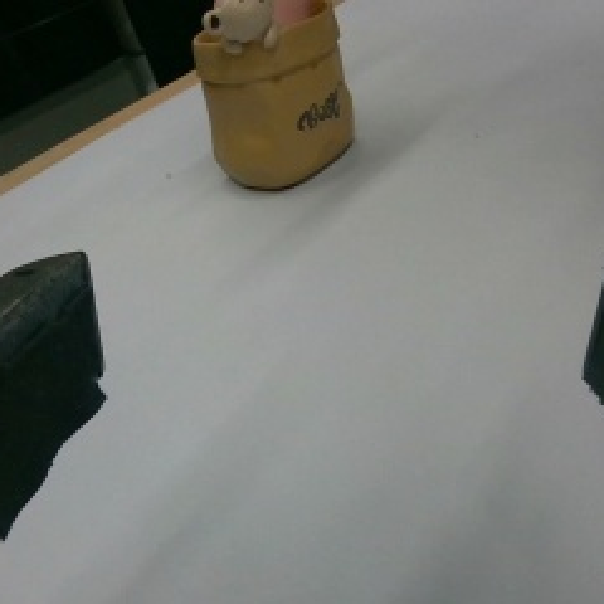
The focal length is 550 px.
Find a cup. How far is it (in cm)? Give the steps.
Location: (275, 114)
Edges: (206, 102), (343, 79)
Span in pixels = √((343 - 206)² + (102 - 79)²) = 139 px
Real span ≈ 7.4 cm
Distance = focal length · real span / span in pixels = 550 · 7.4 / 139 = 29.3 cm
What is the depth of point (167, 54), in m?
1.732
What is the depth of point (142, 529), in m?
0.164
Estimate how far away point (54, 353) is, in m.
0.082
